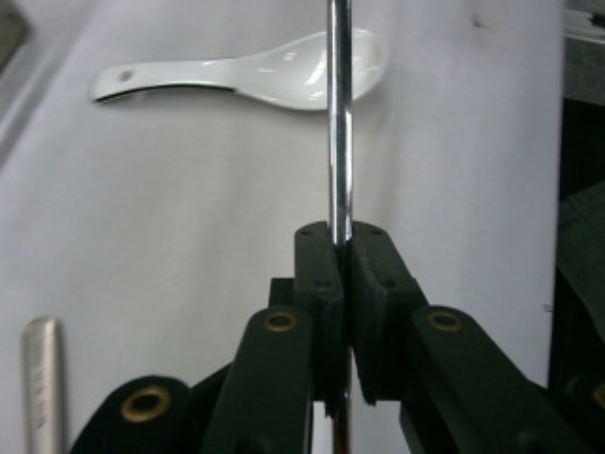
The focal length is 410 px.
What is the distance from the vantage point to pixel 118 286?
0.532 ft

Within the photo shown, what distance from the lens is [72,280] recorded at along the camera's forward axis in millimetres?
163

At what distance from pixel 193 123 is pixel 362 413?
14.1cm

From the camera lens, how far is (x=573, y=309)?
213mm

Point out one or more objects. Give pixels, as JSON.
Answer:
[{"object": "thin polished metal rod", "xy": [339, 123]}]

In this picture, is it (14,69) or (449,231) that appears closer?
(449,231)

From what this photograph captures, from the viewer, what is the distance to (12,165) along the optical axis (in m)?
0.180

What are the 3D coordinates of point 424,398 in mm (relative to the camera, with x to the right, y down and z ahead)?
(20, 28, 67)

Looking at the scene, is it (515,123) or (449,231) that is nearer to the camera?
(449,231)

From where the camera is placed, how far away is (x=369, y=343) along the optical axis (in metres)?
0.079

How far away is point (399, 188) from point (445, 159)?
0.087 ft

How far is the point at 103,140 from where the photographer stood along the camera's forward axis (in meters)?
0.185

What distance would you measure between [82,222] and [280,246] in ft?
0.275

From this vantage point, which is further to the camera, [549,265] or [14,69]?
[14,69]

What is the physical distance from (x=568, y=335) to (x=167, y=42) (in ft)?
0.827

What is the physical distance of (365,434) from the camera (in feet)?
0.463

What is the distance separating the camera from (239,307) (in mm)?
160

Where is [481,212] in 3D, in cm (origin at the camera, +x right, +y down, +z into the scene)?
(7.8, -0.6, 17.7)
